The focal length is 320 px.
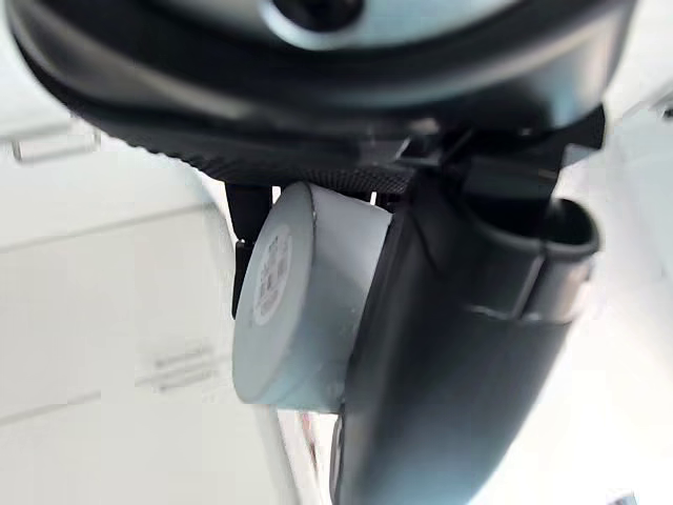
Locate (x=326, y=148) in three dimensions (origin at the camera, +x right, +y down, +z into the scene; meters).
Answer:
(-0.004, -0.019, 0.052)

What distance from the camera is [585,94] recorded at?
0.046 m

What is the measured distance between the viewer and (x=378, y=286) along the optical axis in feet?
0.213

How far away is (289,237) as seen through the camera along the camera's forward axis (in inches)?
3.82

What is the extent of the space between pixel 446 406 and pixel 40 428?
109.2 centimetres

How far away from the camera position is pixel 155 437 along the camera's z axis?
76.0 centimetres

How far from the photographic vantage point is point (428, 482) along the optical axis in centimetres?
6.7

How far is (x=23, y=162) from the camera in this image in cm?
47.9

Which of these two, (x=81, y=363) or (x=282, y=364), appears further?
(x=81, y=363)

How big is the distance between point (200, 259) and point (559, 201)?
0.936m

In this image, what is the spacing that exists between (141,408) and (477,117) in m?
0.971

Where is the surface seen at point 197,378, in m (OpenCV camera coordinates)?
(-0.386, 0.283, 0.797)

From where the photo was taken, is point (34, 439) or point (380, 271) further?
point (34, 439)

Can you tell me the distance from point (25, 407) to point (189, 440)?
408 millimetres

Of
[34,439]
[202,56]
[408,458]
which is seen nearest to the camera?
[202,56]

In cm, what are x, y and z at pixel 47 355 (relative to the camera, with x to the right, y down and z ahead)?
(-75.8, 22.6, 78.9)

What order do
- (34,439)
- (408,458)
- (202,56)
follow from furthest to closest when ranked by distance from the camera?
(34,439), (408,458), (202,56)

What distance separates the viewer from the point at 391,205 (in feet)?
0.423

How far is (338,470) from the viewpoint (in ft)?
0.263

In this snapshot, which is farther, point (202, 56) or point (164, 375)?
point (164, 375)

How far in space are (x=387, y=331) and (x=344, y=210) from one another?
4.6cm

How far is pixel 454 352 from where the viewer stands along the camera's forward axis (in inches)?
2.13

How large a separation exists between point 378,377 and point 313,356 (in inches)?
0.95
